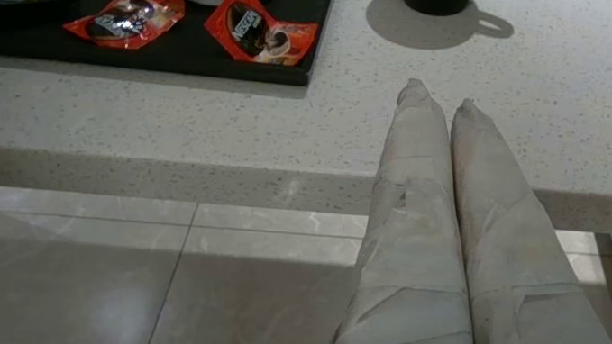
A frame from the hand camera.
> Quick one: depth of pixel (187, 116), in m?
0.39
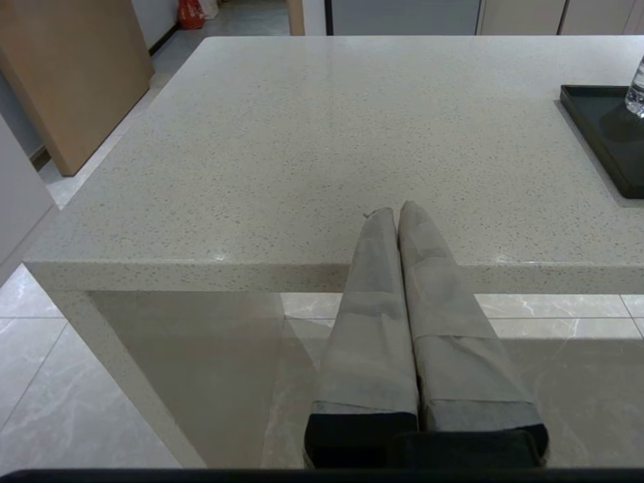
> Quick one: depth of pixel (470, 119), in m?
0.56
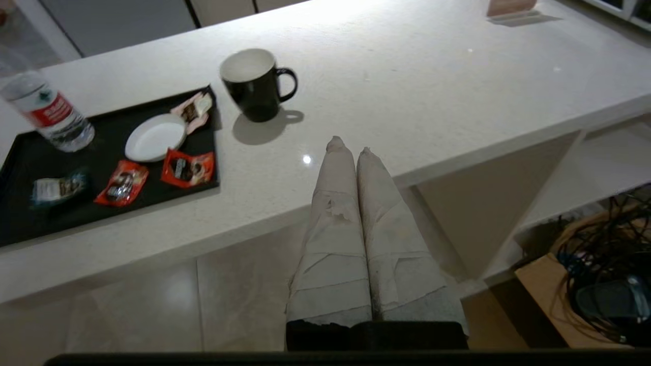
> Quick one: depth of the black tray @ (31, 157), in m?
0.55
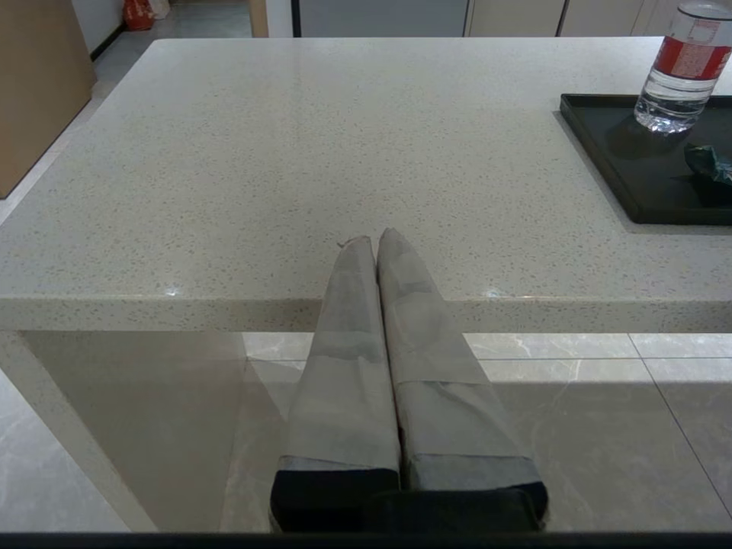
> Quick one: depth of pixel (141, 409), in m?
0.63
